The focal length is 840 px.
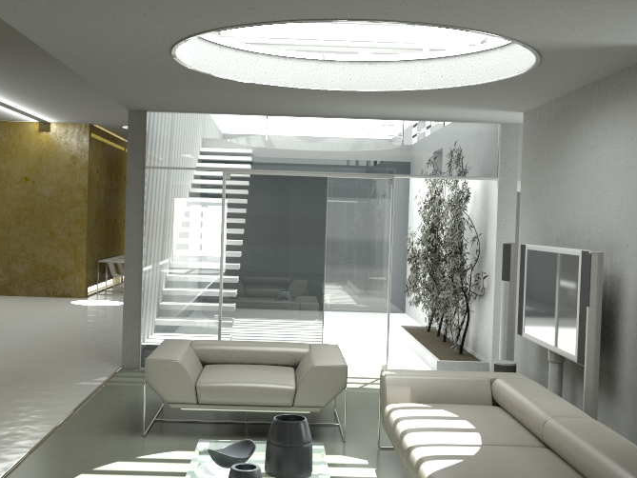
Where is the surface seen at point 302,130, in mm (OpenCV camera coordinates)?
(-171, -1131, 8840)

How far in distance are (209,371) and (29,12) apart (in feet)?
9.97

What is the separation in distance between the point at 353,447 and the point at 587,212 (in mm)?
2446

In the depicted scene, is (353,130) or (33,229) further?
(33,229)

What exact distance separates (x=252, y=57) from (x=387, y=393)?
9.36 feet

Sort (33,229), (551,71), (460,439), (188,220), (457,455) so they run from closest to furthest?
(457,455)
(460,439)
(551,71)
(188,220)
(33,229)

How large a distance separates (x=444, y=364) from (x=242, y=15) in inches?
216

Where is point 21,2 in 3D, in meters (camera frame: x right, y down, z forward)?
(-1.55, -1.23, 4.36)

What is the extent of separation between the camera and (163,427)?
6.41 meters

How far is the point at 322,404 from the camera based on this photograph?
6.14 m

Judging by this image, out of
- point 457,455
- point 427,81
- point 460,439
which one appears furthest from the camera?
point 427,81

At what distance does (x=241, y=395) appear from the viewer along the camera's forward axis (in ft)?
20.0

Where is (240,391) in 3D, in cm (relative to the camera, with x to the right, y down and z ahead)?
(-57, 111, 610)

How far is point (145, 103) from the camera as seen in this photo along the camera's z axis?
26.9 feet

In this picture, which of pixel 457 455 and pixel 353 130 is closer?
pixel 457 455

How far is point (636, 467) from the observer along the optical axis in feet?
12.2

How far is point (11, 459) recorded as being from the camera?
5420mm

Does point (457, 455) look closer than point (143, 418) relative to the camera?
Yes

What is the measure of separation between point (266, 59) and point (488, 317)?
4003 millimetres

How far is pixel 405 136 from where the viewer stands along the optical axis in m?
8.89

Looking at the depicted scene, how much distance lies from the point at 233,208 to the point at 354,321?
174 centimetres

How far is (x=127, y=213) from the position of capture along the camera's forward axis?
8.77m

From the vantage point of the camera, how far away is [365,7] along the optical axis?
4293 mm
